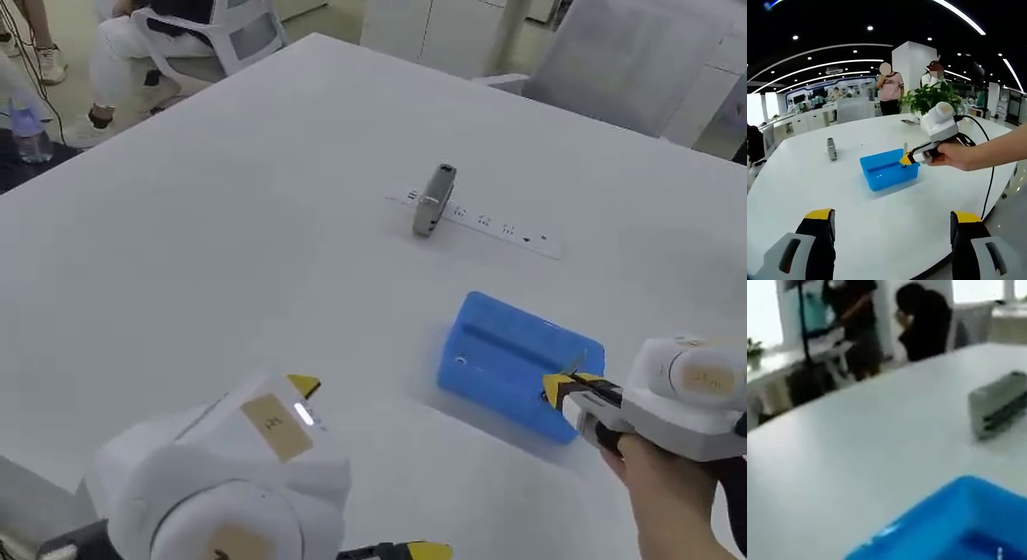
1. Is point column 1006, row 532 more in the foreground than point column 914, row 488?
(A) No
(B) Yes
(B) Yes
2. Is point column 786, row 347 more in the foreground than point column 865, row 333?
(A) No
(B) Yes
(A) No
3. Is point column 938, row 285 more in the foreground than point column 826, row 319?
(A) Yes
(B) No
(B) No
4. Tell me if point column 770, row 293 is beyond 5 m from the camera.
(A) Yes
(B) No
(B) No
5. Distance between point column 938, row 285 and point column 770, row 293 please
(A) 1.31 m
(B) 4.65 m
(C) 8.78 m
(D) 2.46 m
(D) 2.46 m
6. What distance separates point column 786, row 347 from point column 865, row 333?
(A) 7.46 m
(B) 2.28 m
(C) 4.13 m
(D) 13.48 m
(B) 2.28 m
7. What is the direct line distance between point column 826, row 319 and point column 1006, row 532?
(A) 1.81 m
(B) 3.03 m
(A) 1.81 m
